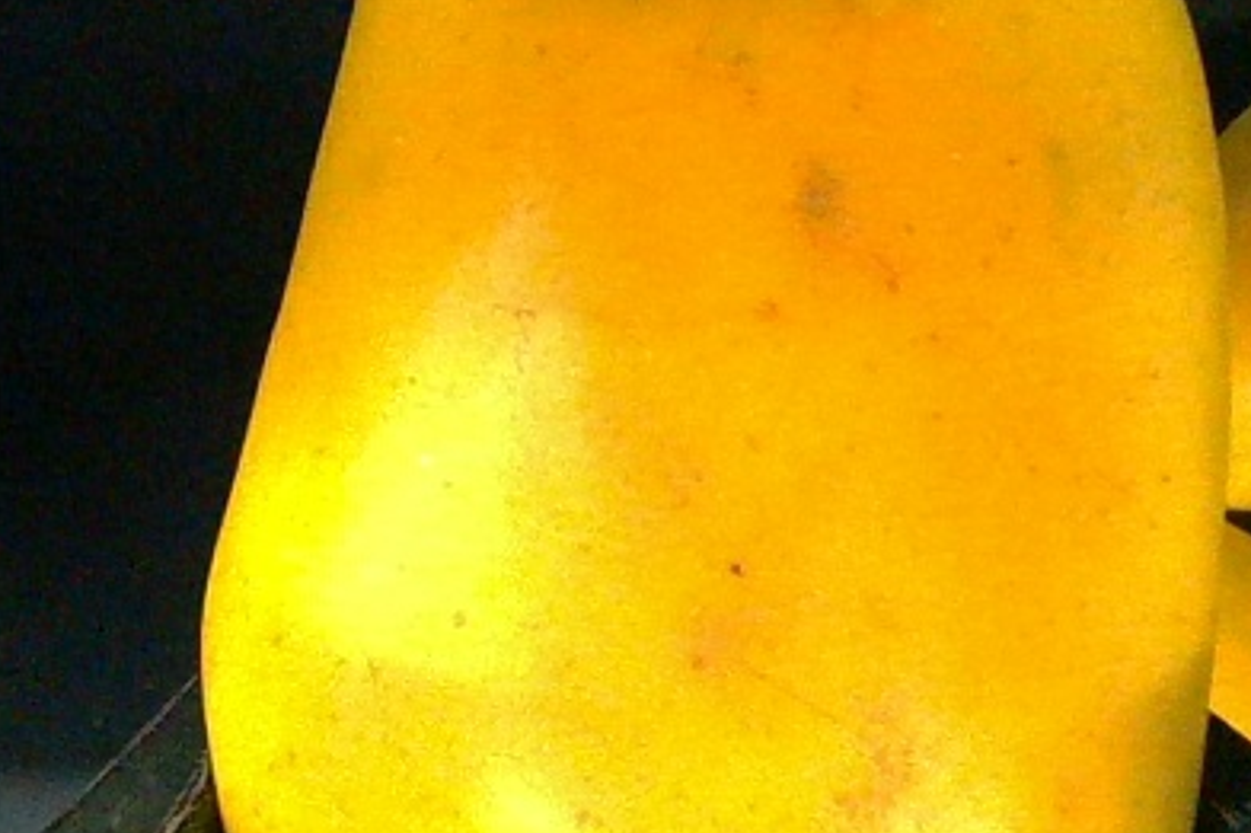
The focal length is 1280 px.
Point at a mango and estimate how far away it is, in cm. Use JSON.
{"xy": [713, 588], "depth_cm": 6.4}
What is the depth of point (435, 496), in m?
0.07
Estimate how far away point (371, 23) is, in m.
0.08
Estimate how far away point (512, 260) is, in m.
0.07
